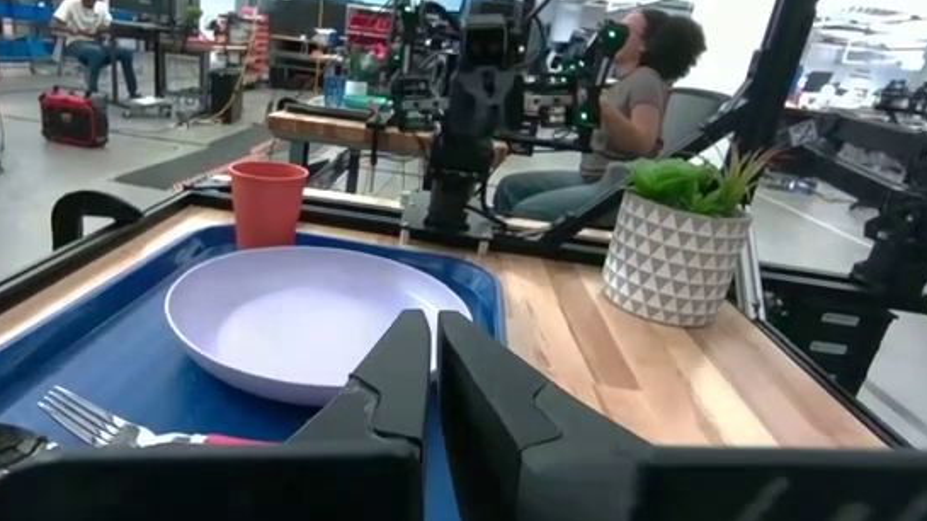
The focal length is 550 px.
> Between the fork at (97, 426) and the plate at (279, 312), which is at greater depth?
the plate
